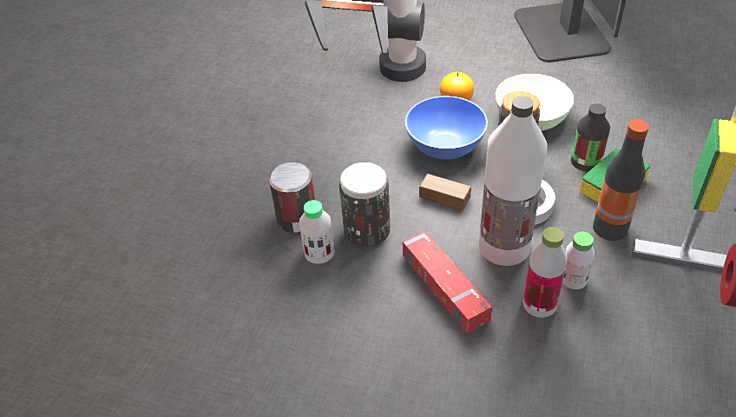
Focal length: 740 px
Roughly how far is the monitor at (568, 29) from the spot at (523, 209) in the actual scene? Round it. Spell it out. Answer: Seventy-one centimetres
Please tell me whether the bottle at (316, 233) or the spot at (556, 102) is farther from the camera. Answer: The spot at (556, 102)
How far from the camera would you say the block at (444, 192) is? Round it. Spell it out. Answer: One hundred thirty-four centimetres
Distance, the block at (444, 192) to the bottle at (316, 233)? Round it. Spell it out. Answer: Twenty-six centimetres
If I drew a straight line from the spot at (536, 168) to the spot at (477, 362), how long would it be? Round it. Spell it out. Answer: Thirty centimetres
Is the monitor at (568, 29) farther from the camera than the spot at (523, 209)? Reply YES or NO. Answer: YES
